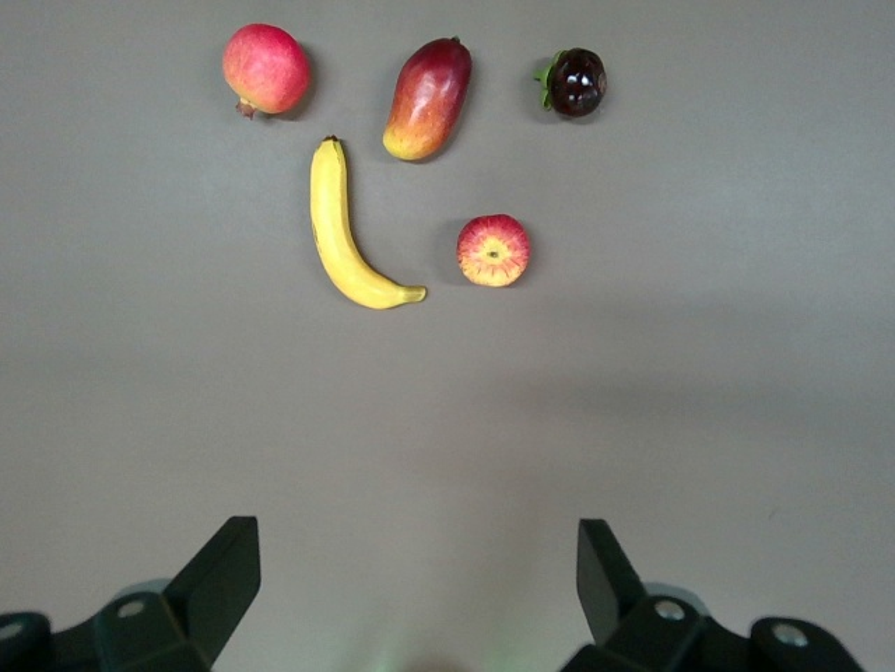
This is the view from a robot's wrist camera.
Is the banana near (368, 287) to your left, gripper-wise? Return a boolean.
true
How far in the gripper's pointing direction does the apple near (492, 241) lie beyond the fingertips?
382 millimetres
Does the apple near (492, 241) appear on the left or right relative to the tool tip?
right
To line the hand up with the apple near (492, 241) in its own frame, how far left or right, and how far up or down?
50 millimetres right, 128 millimetres up
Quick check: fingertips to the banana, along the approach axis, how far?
420 millimetres
